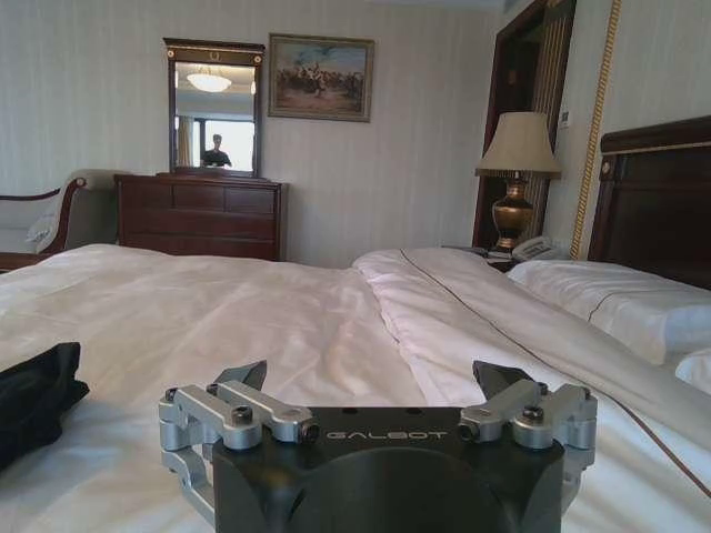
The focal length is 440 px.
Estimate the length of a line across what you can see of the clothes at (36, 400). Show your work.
True size ~ 10.3 cm
Opposite edges: (18, 364), (56, 440)
Size in pixels = sqrt((56 - 18)**2 + (440 - 364)**2) = 85 px
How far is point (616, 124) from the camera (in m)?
1.850
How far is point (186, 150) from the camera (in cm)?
341.5
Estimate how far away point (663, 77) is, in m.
1.595
